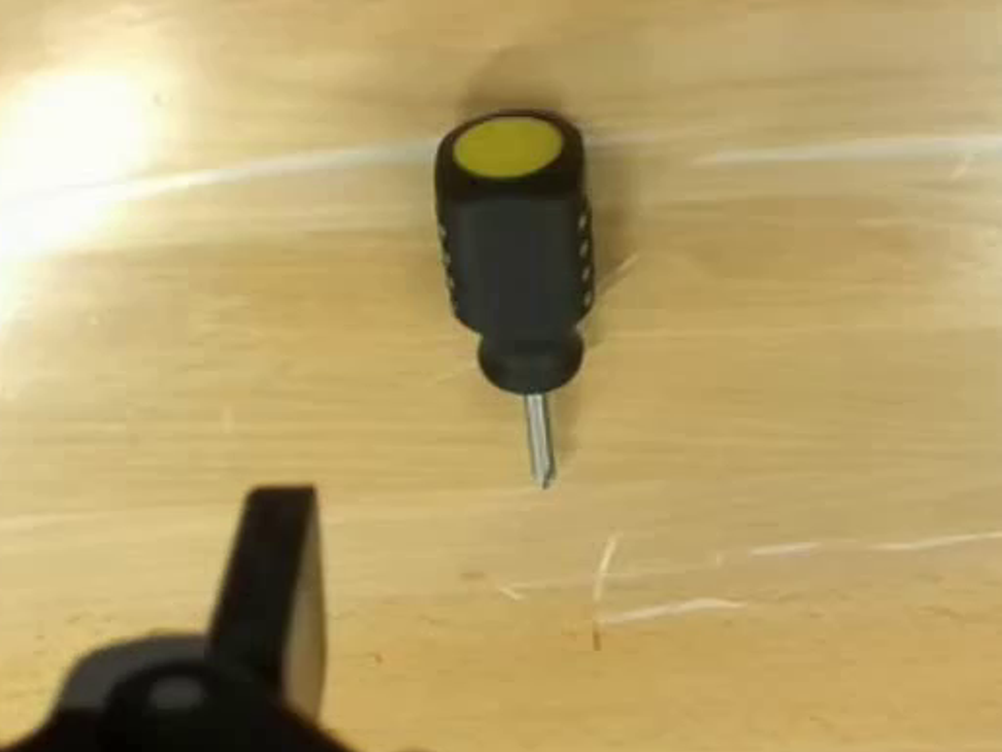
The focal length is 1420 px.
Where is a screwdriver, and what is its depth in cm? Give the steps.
Pixel: (515, 253)
Edge pixels: (450, 304), (595, 291)
Apparent size = √((595 − 450)² + (304 − 291)²) = 146 px
Actual size ≈ 2.9 cm
Distance from the camera = focal length × actual size / apparent size = 1420 × 2.9 / 146 = 28.2 cm
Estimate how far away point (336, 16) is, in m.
0.276
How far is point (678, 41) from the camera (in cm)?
27.3
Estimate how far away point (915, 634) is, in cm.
37.9
